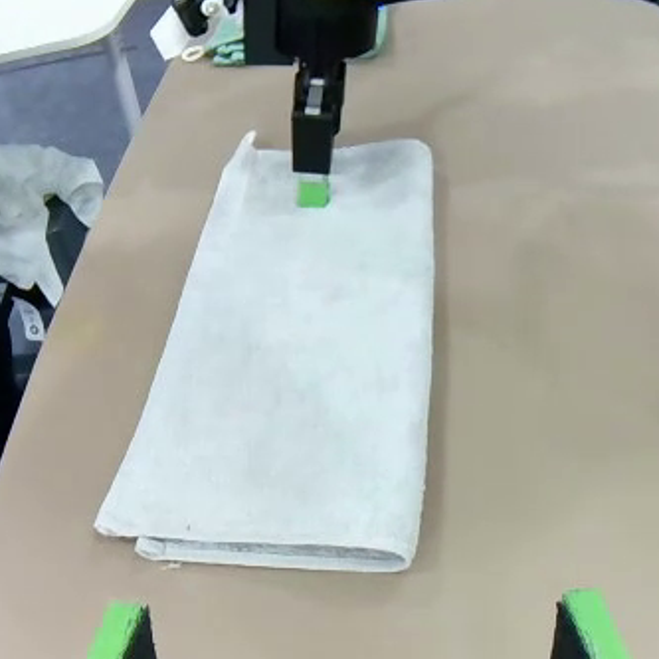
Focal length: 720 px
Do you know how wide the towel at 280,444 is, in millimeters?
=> 172 millimeters
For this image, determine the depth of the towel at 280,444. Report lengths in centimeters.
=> 41.5 centimeters
